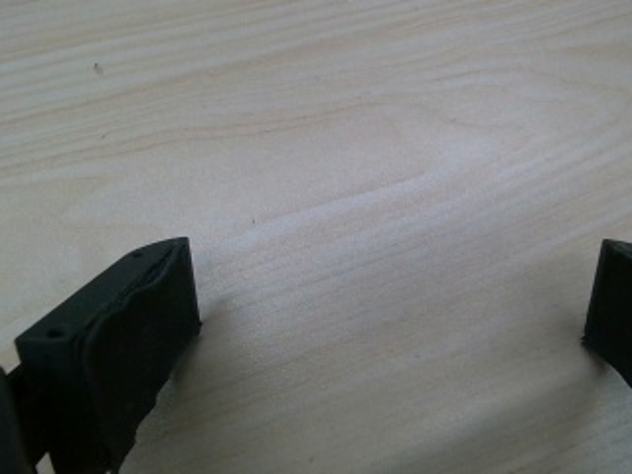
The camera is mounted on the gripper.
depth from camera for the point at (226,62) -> 14.3 centimetres.
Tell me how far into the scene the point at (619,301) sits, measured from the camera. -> 7.0 centimetres.
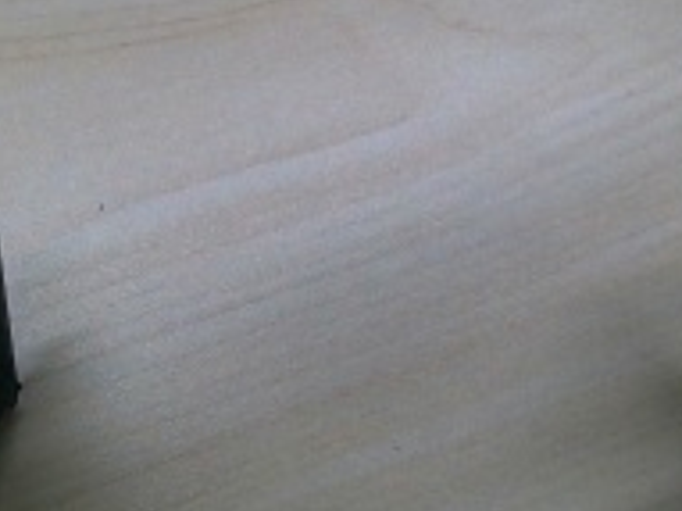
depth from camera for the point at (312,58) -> 12.5 centimetres.
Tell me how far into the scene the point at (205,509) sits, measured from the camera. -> 9.6 centimetres.
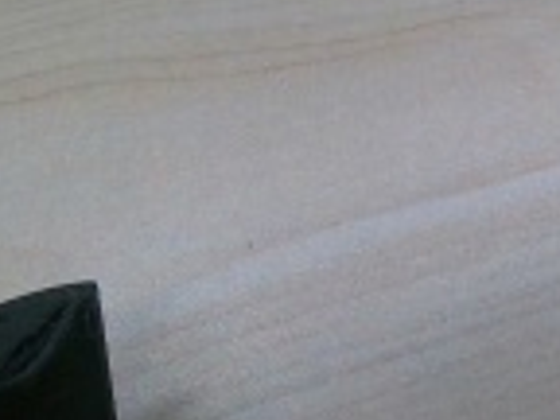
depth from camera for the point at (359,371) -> 10.5 centimetres.
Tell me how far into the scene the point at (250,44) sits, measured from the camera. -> 13.4 centimetres.
